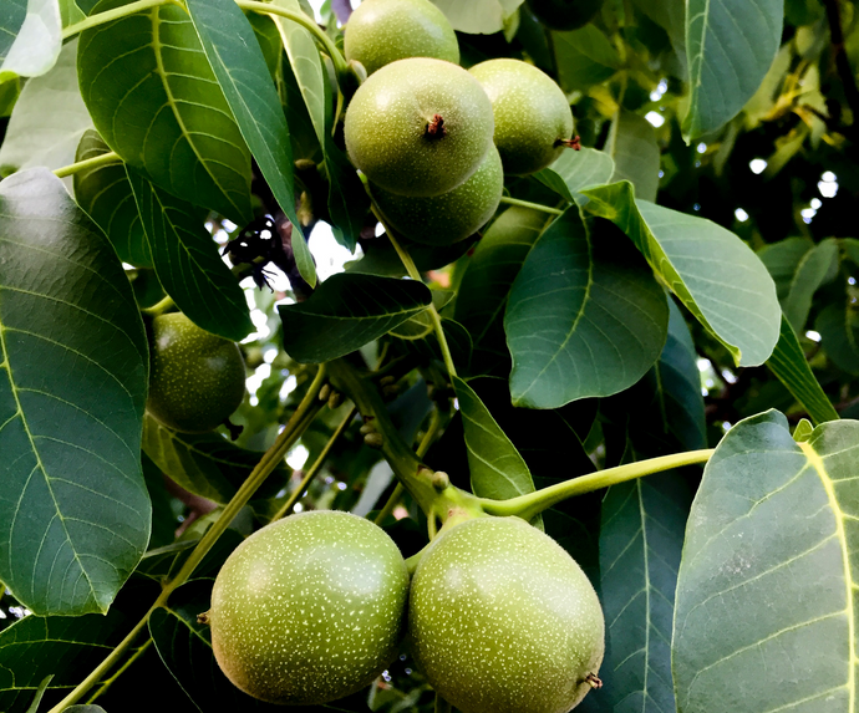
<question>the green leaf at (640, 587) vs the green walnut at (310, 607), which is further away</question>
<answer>the green leaf</answer>
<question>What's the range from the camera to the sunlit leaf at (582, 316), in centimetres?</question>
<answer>~34 centimetres</answer>
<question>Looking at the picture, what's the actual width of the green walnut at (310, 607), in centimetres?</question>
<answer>~4 centimetres</answer>
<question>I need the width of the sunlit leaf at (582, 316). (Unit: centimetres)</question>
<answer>~5 centimetres</answer>
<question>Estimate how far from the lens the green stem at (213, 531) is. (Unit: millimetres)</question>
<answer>~327 millimetres</answer>
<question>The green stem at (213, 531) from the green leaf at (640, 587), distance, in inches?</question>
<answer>~5 inches</answer>
